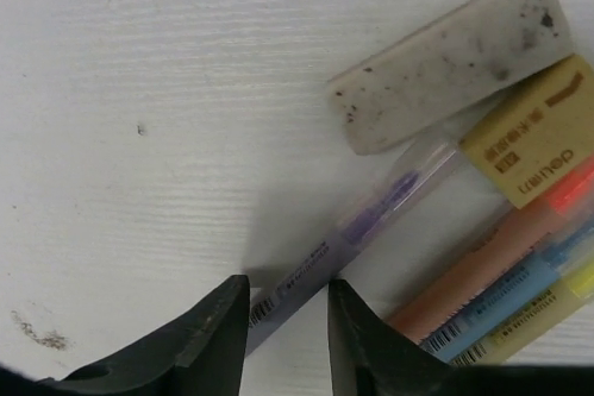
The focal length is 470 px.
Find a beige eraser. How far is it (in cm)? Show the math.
Pixel: (511, 32)
Edge pixels: (431, 22), (472, 102)
Apparent size = √((472 - 431)² + (102 - 22)²) = 90 px
True size ≈ 2.1 cm
Depth = focal length · true size / apparent size = 470 · 2.1 / 90 = 11.0 cm
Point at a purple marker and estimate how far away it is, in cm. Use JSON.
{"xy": [429, 163], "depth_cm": 12.5}
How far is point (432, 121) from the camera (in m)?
0.114
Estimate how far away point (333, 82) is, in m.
0.118
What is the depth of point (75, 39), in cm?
12.2
